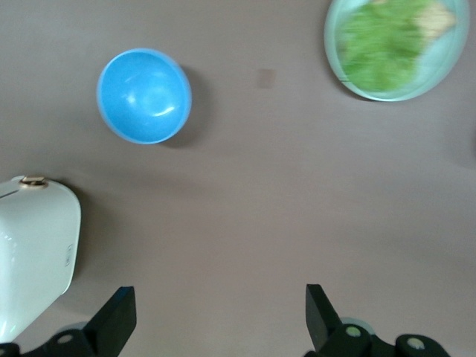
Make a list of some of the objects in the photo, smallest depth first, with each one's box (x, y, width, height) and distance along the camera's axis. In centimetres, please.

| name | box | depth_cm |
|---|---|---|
| bread piece | [415, 1, 41, 44] | 40.7 |
| green lettuce | [342, 0, 90, 91] | 41.4 |
| white toaster | [0, 176, 80, 167] | 41.5 |
| light green plate | [324, 0, 146, 101] | 43.3 |
| blue bowl | [97, 48, 95, 96] | 46.6 |

